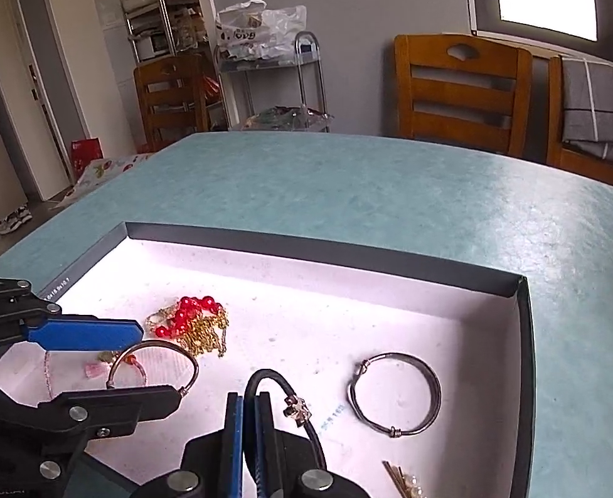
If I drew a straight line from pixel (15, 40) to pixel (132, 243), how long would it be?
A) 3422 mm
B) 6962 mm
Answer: A) 3422 mm
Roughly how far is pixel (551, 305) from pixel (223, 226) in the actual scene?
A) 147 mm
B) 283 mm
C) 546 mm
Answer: B) 283 mm
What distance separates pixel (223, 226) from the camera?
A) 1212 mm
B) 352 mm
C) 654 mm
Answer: B) 352 mm
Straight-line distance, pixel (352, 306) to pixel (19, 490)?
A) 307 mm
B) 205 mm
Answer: B) 205 mm
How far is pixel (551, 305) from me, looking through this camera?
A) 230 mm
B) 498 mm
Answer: A) 230 mm
